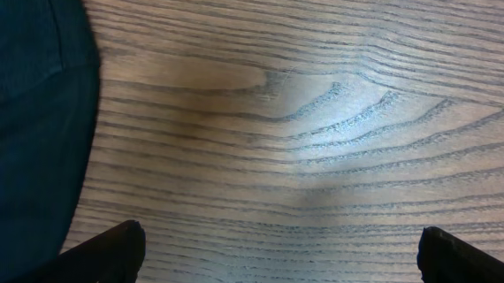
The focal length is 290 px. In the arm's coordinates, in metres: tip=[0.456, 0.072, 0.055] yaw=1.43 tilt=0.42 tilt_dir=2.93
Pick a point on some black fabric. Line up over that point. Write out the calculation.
Black fabric: pixel (49, 61)
Where the gripper would land: (278, 194)
Error right in the image ≈ -0.114 m
Error up in the image ≈ 0.069 m
Image right, in the arm's axes = (cos(yaw), sin(yaw)) = (cos(1.43), sin(1.43)) = (0.140, 0.990)
Image up, in the arm's axes = (-sin(yaw), cos(yaw)) = (-0.990, 0.140)
Move = error right * image right + error up * image up = -0.114 * (0.140, 0.990) + 0.069 * (-0.990, 0.140) = (-0.084, -0.103) m
Target = tip + move = (0.456, 0.072) + (-0.084, -0.103) = (0.372, -0.031) m
Length of the move = sqrt((-0.084)^2 + (-0.103)^2) = 0.133 m
Lined up already (within 0.02 m)? 0.133 >= 0.02, so no
